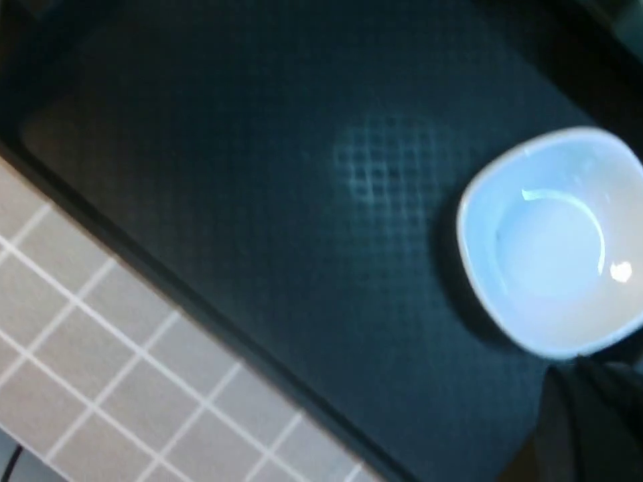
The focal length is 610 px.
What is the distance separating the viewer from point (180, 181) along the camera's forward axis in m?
0.37

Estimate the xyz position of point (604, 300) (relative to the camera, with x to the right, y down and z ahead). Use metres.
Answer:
(0.173, 0.036, 0.362)

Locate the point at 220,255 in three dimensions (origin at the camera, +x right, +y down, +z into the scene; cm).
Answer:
(-6.0, 0.9, 36.6)

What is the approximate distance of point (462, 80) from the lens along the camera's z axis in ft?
1.25

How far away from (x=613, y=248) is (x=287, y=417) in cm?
22.6

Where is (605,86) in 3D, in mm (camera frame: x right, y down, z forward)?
(185, -100, 386)

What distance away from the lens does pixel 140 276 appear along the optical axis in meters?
0.36

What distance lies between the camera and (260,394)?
1.192ft

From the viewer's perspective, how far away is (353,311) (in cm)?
36.8

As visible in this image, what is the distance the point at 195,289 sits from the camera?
14.32 inches

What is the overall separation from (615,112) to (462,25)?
4.51 inches

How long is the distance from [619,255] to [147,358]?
0.29m

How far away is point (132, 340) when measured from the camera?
36.2 centimetres

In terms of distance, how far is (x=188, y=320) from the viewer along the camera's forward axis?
364mm

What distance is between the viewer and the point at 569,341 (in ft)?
1.17

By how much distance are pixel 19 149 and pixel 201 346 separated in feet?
0.50

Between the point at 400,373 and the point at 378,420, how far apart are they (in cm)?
3.1

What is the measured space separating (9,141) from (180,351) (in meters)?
0.15
